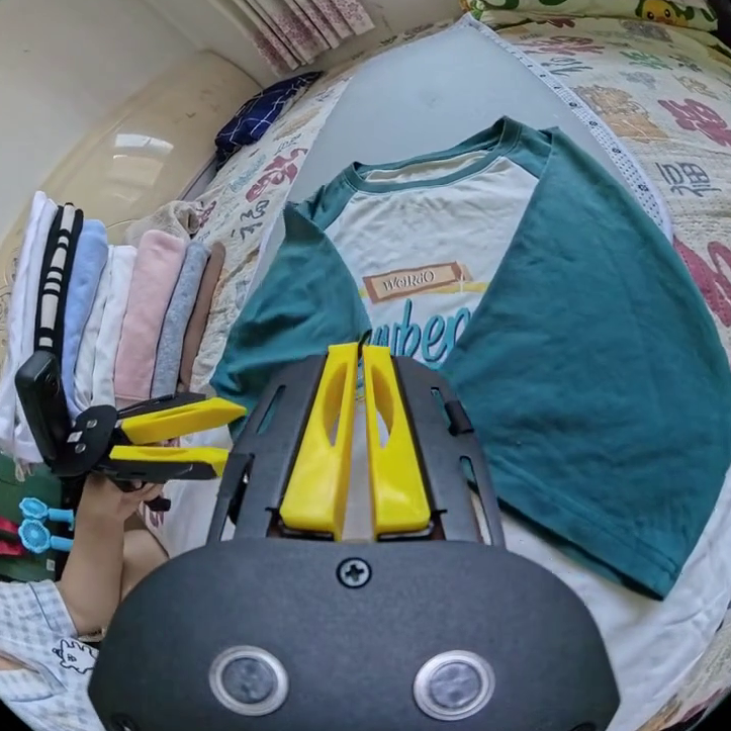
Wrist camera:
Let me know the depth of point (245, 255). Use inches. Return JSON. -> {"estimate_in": 20.0}
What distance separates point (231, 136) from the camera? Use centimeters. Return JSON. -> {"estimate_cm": 94.5}
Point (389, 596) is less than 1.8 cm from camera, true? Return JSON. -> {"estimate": false}
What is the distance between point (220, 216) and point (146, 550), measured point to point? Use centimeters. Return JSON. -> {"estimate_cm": 79.8}
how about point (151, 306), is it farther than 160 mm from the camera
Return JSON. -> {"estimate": true}
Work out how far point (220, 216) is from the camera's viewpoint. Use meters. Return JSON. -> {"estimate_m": 0.671}
